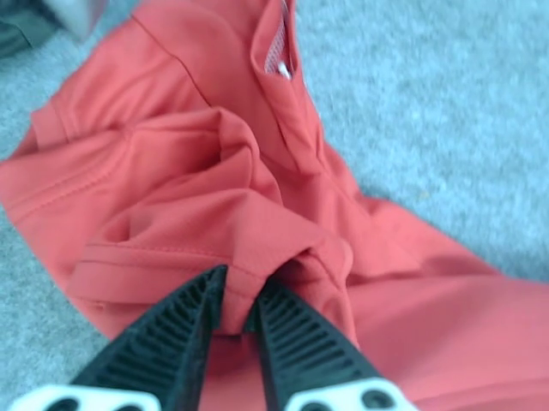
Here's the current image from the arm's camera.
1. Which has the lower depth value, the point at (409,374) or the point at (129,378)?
point at (129,378)
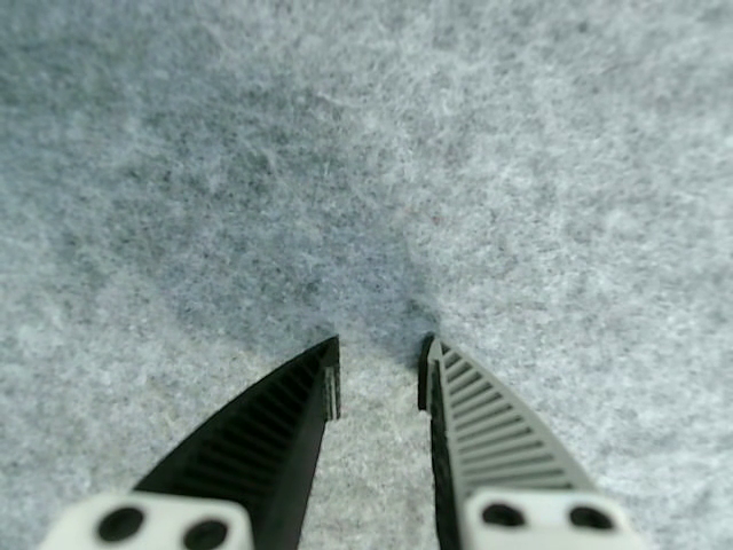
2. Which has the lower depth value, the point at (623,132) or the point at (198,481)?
point at (198,481)
